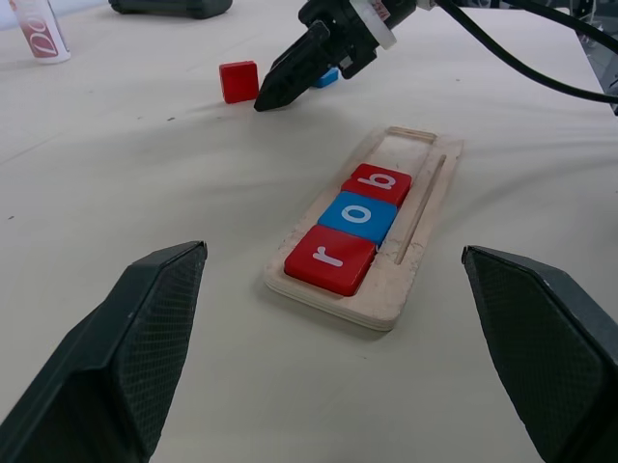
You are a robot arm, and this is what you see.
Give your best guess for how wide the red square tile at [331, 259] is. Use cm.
3.6 cm
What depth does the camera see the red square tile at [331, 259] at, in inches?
7.0 in
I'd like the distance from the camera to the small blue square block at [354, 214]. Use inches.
8.0 in
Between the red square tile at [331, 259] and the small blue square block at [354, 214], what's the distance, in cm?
3.6 cm
